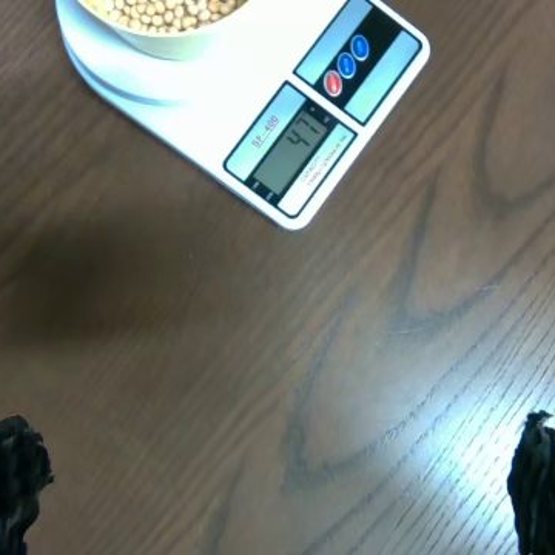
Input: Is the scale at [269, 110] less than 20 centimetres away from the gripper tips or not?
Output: No.
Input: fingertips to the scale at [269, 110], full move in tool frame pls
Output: Left by 0.8 centimetres, up by 3.0 centimetres and forward by 24.9 centimetres.
